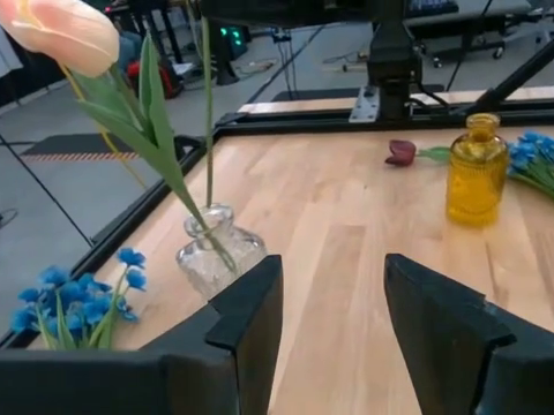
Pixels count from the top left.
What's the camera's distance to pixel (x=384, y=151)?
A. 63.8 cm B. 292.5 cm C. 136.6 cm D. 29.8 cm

A

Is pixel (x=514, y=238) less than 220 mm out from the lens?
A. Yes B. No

B

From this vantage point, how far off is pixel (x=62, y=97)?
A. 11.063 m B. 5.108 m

B

